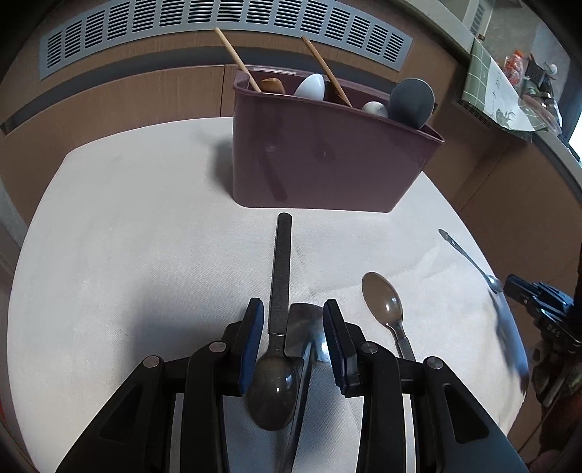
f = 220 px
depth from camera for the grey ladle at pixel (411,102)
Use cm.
The grey ladle at pixel (411,102) sits about 11.5 cm away.

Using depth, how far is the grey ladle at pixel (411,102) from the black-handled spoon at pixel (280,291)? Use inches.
roughly 6.5 in

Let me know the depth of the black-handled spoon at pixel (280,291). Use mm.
Depth: 153 mm.

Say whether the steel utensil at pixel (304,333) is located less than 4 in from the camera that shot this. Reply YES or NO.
NO.

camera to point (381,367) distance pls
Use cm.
Looks like 6.5 cm.

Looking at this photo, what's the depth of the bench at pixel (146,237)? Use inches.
The bench at pixel (146,237) sits about 6.0 in away.

